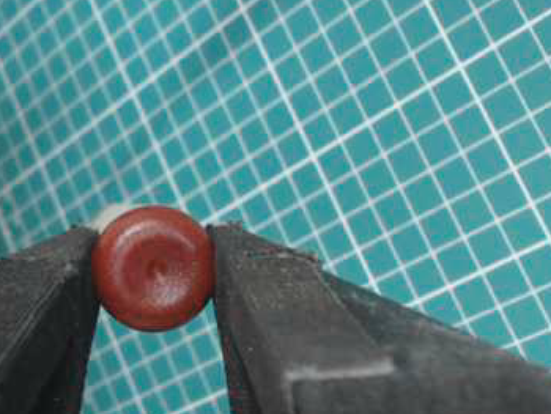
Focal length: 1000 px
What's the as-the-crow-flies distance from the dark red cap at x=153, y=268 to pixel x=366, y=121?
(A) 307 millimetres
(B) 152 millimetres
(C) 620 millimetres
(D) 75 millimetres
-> B
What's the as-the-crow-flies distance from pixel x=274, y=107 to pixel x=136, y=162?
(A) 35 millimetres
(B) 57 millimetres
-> B
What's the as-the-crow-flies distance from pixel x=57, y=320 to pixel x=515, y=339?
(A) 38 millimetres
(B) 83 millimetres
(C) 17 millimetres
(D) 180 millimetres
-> D
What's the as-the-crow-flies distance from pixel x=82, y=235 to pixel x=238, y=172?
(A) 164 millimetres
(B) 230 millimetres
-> A
